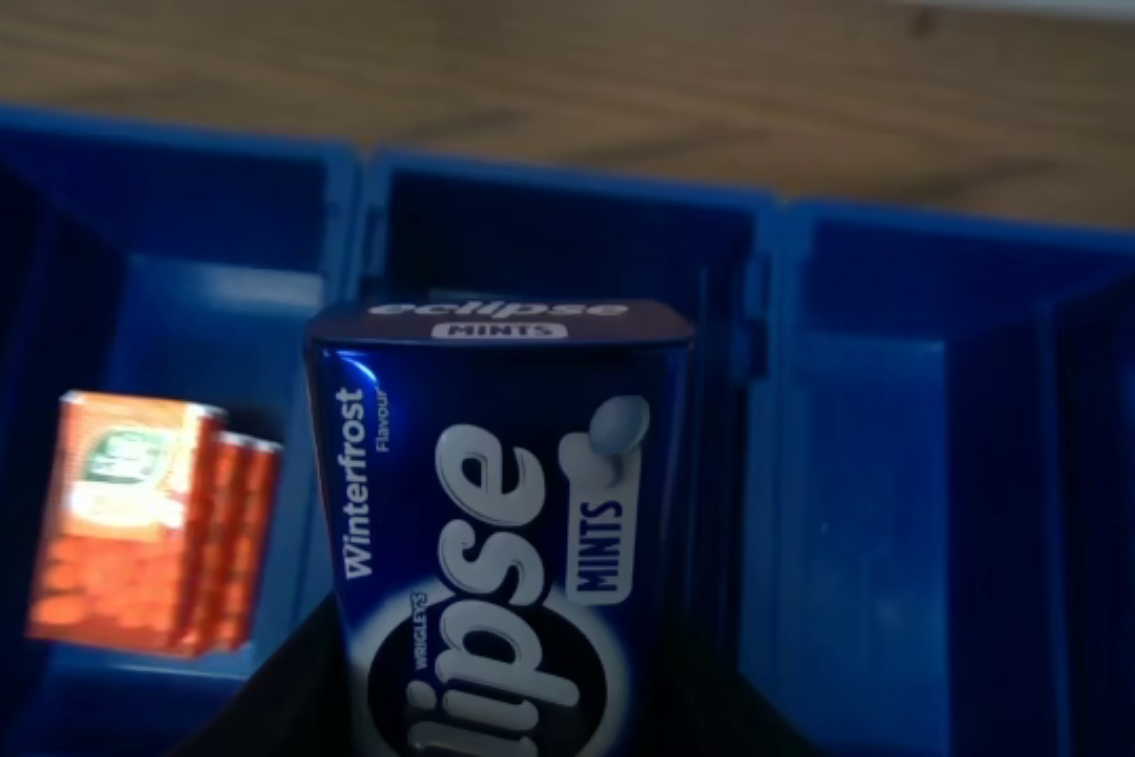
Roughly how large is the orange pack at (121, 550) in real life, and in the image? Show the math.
Physical span ≈ 6.4 cm
Edge pixels: (108, 645), (144, 398)
Span in the image = √((144 - 108)² + (645 - 398)²) = 250 px
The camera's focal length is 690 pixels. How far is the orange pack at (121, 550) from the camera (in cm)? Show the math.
Distance from the camera = focal length · physical span / span in the image = 690 · 6.4 / 250 = 17.7 cm
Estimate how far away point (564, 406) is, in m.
0.064
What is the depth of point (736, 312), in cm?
16.9
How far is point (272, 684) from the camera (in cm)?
6.4
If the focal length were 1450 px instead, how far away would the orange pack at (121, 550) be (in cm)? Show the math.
Distance from the camera = focal length · physical span / span in the image = 1450 · 6.4 / 250 = 37.1 cm
